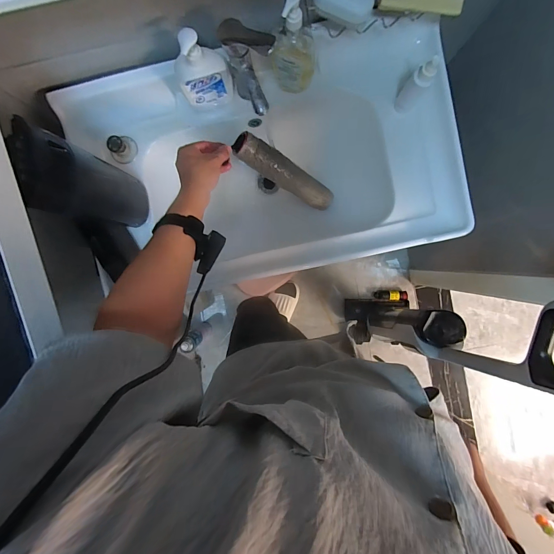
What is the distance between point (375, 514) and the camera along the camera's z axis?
19.2 cm

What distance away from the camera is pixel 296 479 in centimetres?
18.6

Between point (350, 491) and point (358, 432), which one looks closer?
point (350, 491)

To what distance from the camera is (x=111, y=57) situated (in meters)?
0.609

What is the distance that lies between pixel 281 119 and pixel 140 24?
317mm

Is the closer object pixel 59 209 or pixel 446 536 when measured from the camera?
pixel 446 536

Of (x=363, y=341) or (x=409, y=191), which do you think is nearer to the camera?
(x=409, y=191)

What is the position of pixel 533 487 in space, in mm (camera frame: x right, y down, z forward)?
(1180, 971, 1471)

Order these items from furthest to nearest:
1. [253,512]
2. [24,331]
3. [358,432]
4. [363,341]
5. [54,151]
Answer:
1. [363,341]
2. [54,151]
3. [24,331]
4. [358,432]
5. [253,512]

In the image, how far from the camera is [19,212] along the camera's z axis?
0.356 meters

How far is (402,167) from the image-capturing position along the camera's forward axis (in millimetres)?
696

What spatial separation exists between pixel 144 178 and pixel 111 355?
1.790 ft

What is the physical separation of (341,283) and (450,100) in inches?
34.75

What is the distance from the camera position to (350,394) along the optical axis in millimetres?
317

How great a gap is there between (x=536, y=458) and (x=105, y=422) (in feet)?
6.494

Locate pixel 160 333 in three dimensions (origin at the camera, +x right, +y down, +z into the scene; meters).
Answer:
(-0.137, 0.067, 0.374)

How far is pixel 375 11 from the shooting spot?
0.558 meters

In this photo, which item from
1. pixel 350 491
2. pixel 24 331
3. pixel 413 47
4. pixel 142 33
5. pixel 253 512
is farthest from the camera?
pixel 413 47

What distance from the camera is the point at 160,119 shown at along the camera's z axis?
698 mm

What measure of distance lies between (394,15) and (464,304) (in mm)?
1288

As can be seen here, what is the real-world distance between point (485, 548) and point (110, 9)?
0.783 m

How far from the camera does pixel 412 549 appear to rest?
183mm

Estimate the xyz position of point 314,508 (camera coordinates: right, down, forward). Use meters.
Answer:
(0.020, 0.126, 0.173)
